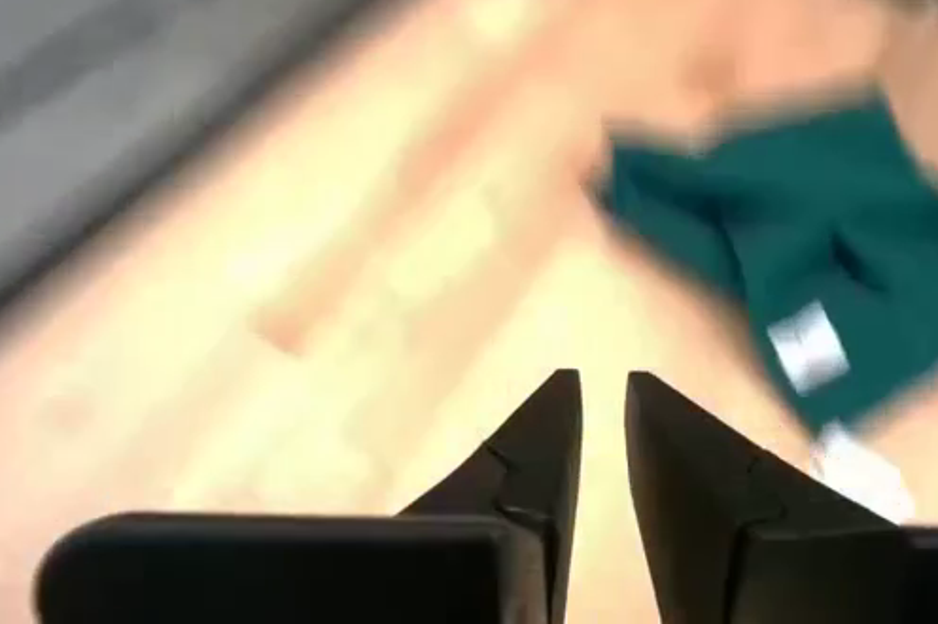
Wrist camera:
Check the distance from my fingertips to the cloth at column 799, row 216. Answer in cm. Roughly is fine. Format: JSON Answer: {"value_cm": 34}
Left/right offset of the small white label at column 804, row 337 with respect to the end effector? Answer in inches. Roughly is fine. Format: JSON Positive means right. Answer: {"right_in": 6}
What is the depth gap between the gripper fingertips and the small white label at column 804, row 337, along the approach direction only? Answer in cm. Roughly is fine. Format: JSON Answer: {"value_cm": 26}
